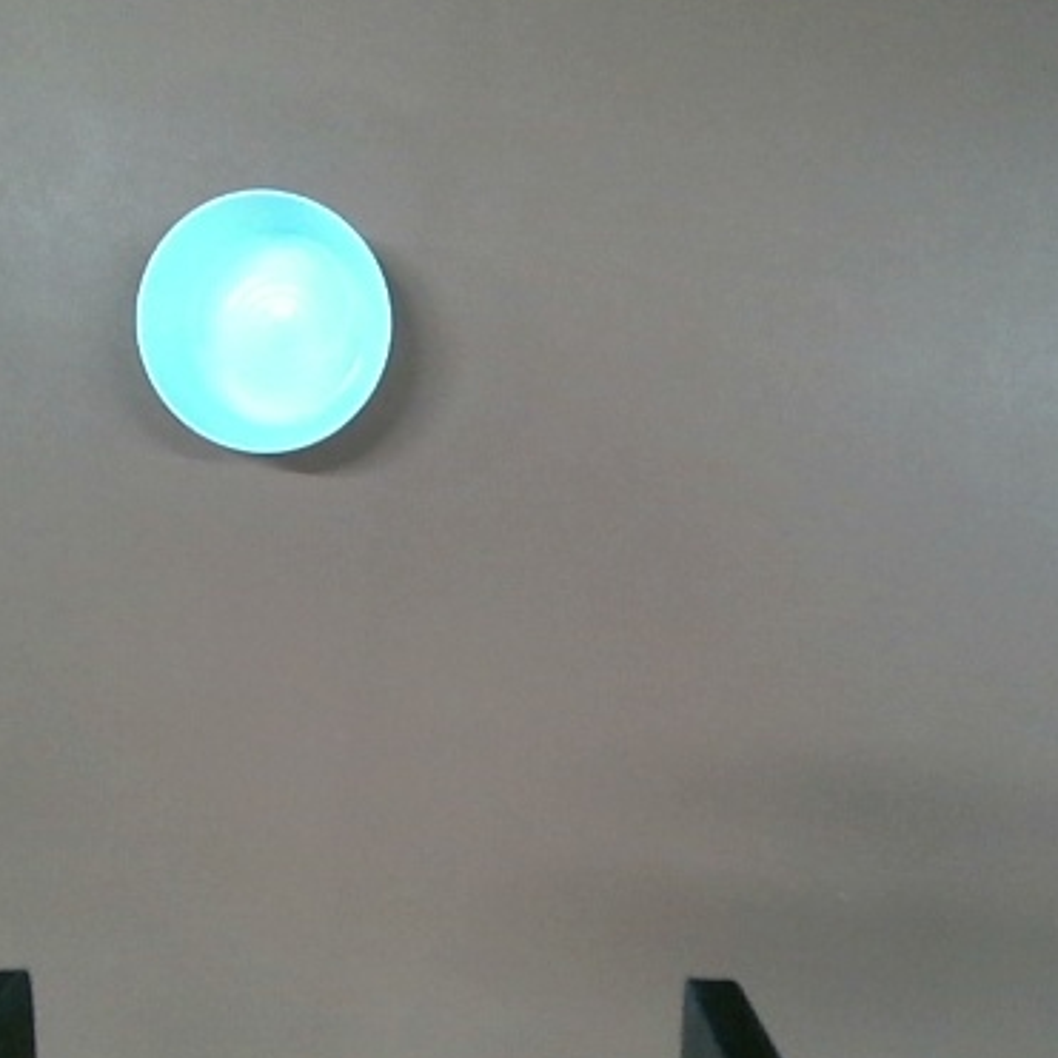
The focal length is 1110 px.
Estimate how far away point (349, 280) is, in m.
0.537
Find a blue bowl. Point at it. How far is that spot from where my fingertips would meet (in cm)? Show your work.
Where the fingertips would meet: pixel (367, 1002), depth: about 16.4 cm
Blue bowl: pixel (266, 295), depth: about 54.4 cm
Forward = object depth - fingertip depth = 54.4 - 16.4 = 38.0 cm
Right of the fingertips: about -7.5 cm
Down from the fingertips: about -21.0 cm
Distance = sqrt(forward^2 + right^2 + down^2) = sqrt(38.0^2 + (-7.5)^2 + (-21.0)^2) = 44.1 cm
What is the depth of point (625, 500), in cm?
55.6
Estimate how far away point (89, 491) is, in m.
0.567
